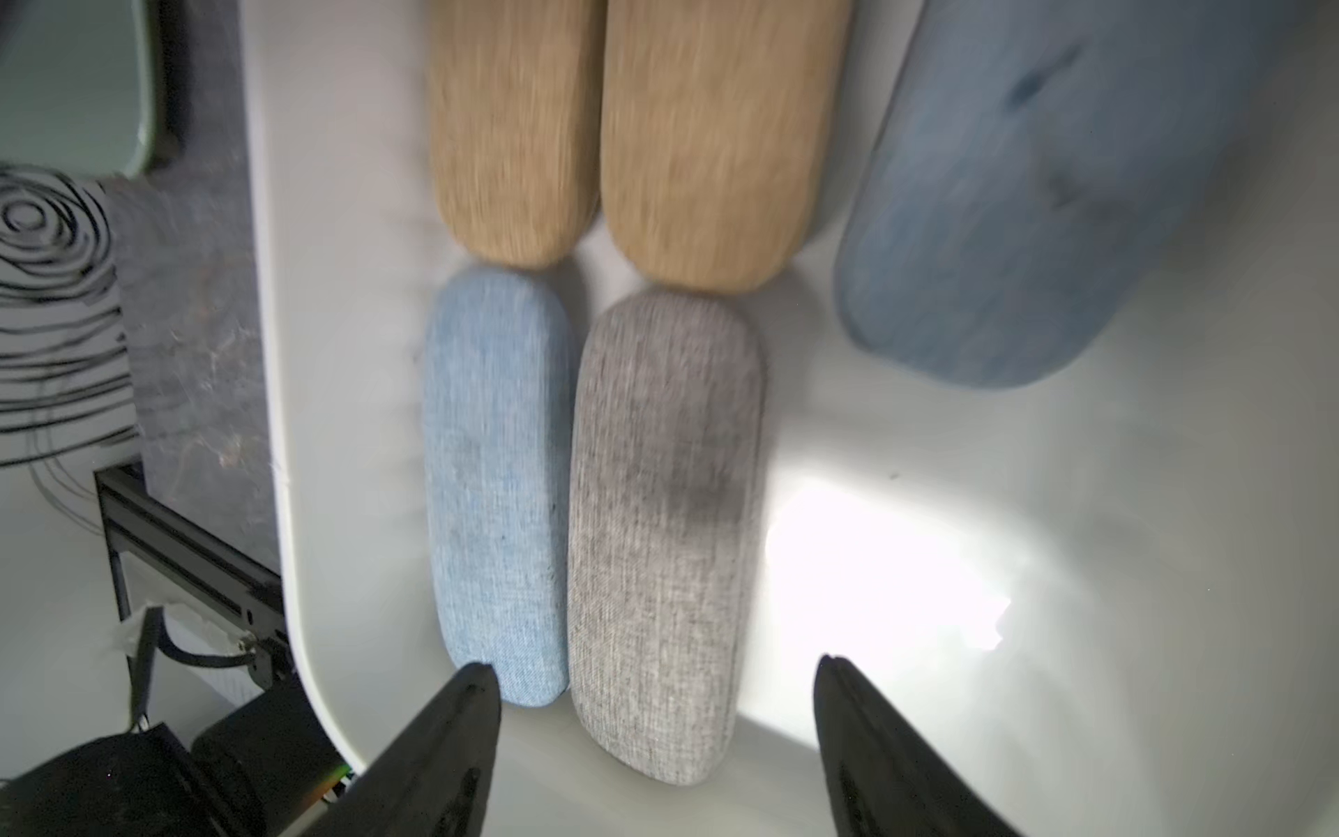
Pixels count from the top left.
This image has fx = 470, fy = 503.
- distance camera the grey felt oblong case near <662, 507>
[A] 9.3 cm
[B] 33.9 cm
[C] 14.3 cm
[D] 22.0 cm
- [C] 14.3 cm
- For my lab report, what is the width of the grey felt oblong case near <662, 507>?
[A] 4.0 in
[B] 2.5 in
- [B] 2.5 in
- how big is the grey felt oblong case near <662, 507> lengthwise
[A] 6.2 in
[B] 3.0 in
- [A] 6.2 in
